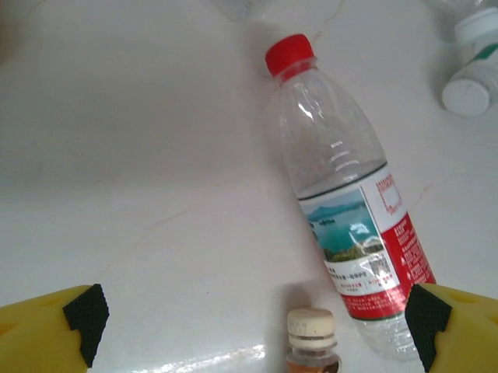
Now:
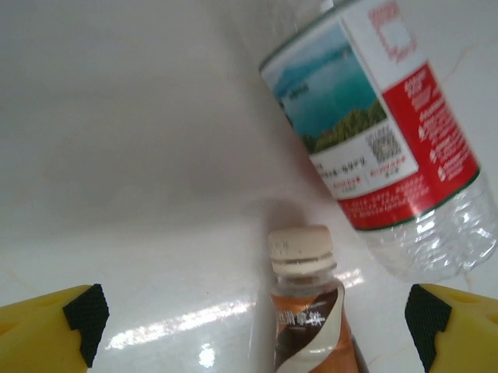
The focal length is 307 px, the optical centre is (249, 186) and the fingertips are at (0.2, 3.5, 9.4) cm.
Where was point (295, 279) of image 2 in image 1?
[308, 352]
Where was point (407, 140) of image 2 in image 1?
[393, 264]
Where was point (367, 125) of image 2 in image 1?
[370, 252]
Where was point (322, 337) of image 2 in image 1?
out of view
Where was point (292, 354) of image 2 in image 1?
out of view
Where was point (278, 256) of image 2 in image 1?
[296, 333]
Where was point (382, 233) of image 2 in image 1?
[373, 323]
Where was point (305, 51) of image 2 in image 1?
[335, 200]
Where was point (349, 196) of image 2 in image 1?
[352, 294]
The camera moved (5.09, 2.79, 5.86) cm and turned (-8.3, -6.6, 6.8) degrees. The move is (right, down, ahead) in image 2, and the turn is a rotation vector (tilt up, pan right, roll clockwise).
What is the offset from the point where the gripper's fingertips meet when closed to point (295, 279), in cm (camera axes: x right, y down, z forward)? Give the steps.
Match in image 1: (308, 352)
Lens distortion: small
With the camera's turn undone = (308, 352) rotated by (8.3, 6.6, -6.8) degrees = (357, 293)
Parallax in x = 357 - 295 = 62 px
Pixels from centre = 357 - 249 = 108 px
Depth = (focal length * move right - pixels from centre * move ahead) / parallax = (307 * 5.09 - 108 * 5.86) / 62 = (1562.63 - 632.88) / 62 = 929.75 / 62 = 15.0 cm
Right of the camera = (x - centre x) * depth / focal length = (295 - 249) * 15.0 / 307 = 2.2 cm
Down from the camera = (y - centre y) * depth / focal length = (279 - 186) * 15.0 / 307 = 4.5 cm
From the fingertips = (right, down, depth) - fingertips = (2.2, 4.5, 15.0) - (0.2, 3.5, 9.4) = (2.0, 1.0, 5.6) cm
Between the fingers? no
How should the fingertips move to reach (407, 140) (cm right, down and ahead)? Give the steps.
Match in image 1: (393, 264)
Lens distortion: small
With the camera's turn undone = (393, 264) rotated by (8.3, 6.6, -6.8) degrees = (441, 201)
Parallax in y = 201 - 140 = 61 px
Pixels from centre = 201 - 186 = 15 px
Depth = (focal length * move down - pixels from centre * move ahead) / parallax = (307 * 2.79 - 15 * 5.86) / 61 = (856.53 - 87.9) / 61 = 768.63 / 61 = 12.6 cm
Right of the camera = (x - centre x) * depth / focal length = (407 - 249) * 12.6 / 307 = 6.5 cm
Down from the camera = (y - centre y) * depth / focal length = (140 - 186) * 12.6 / 307 = -1.9 cm
From the fingertips = (right, down, depth) - fingertips = (6.5, -1.9, 12.6) - (0.2, 3.5, 9.4) = (6.3, -5.4, 3.2) cm
Between the fingers? no
